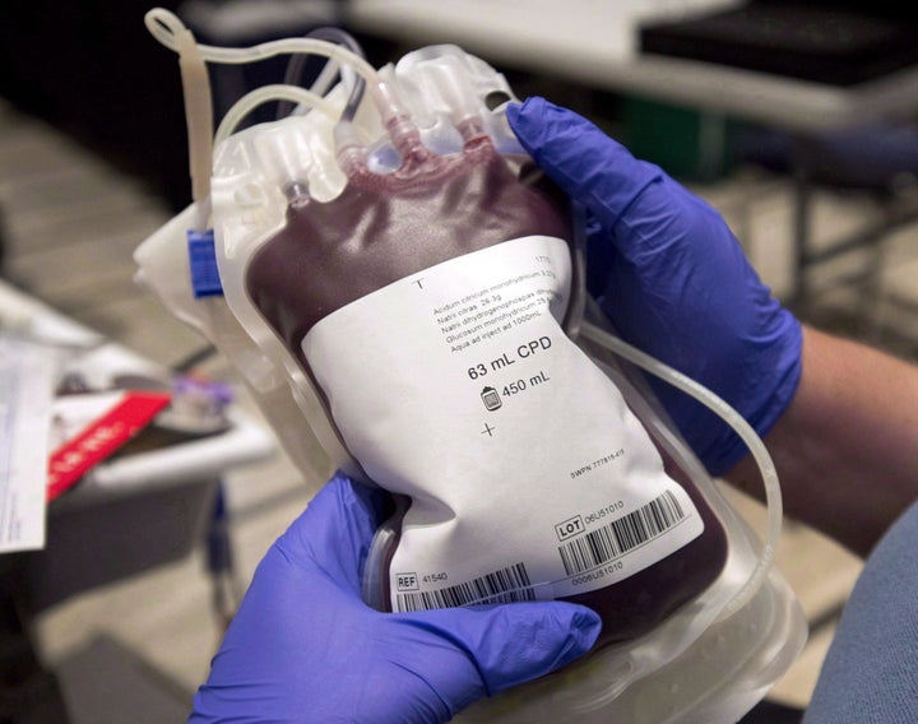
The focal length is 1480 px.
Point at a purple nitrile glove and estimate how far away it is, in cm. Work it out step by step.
Pixel: (366, 645)
Edge pixels: (228, 630), (588, 645)
Span in the image = sqrt((588 - 228)^2 + (645 - 630)^2) = 360 px
Physical span: about 10.9 cm
Depth = focal length * physical span / span in the image = 1480 * 10.9 / 360 = 44.8 cm
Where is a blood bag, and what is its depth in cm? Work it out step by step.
Pixel: (473, 379)
Edge pixels: (162, 12), (733, 710)
Span in the image = sqrt((733 - 162)^2 + (710 - 12)^2) = 902 px
Physical span: about 28.6 cm
Depth = focal length * physical span / span in the image = 1480 * 28.6 / 902 = 46.9 cm
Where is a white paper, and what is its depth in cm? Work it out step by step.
Pixel: (494, 435)
Edge pixels: (386, 289), (608, 584)
Span in the image = sqrt((608 - 386)^2 + (584 - 289)^2) = 369 px
Physical span: about 11.3 cm
Depth = focal length * physical span / span in the image = 1480 * 11.3 / 369 = 45.3 cm
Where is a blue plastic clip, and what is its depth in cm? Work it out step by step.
Pixel: (203, 264)
Edge pixels: (198, 231), (208, 296)
Span in the image = sqrt((208 - 198)^2 + (296 - 231)^2) = 66 px
Physical span: about 2.2 cm
Depth = focal length * physical span / span in the image = 1480 * 2.2 / 66 = 49.3 cm
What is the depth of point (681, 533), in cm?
46.9
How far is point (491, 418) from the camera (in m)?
0.448
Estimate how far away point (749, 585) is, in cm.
48.2
